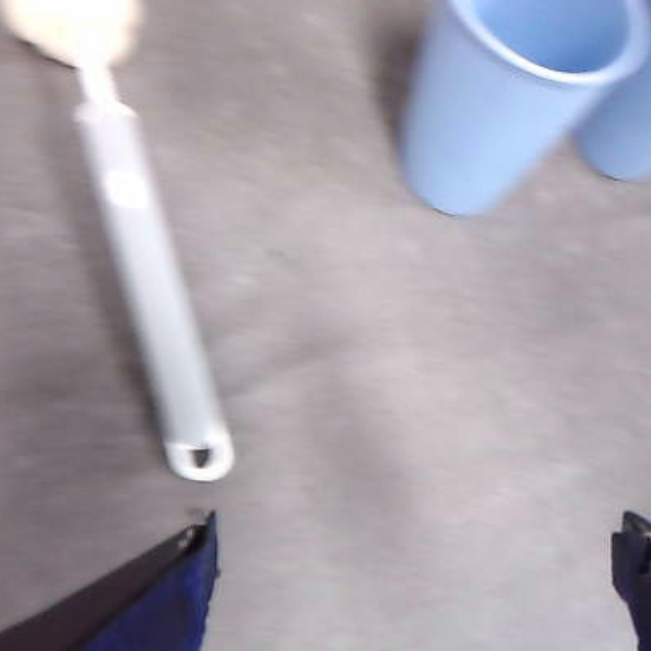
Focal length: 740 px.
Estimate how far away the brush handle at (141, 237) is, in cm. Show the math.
Physical span ≈ 16.5 cm
Edges: (105, 102), (207, 479)
Apparent span = √((207 - 105)² + (479 - 102)²) = 391 px
Distance = focal length × physical span / apparent span = 740 × 16.5 / 391 = 31.2 cm
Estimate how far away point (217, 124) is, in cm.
35.3
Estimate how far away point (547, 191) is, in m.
0.398
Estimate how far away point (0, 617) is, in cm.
25.1
